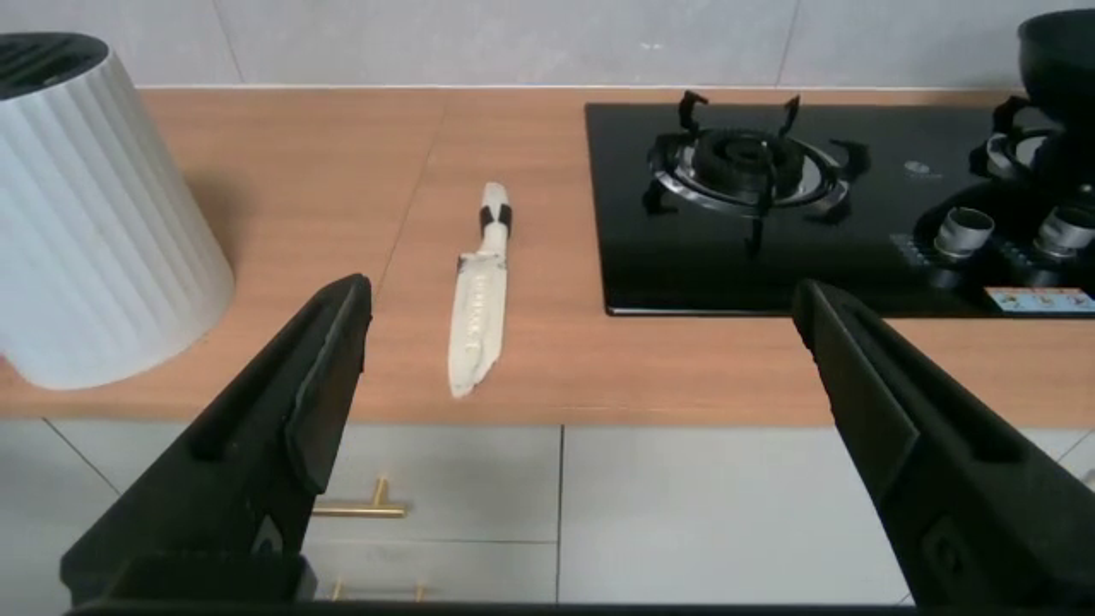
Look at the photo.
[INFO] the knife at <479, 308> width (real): 4.0 cm
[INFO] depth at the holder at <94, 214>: 34.8 cm
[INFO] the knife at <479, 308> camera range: 43.5 cm
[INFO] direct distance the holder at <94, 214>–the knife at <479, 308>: 25.5 cm
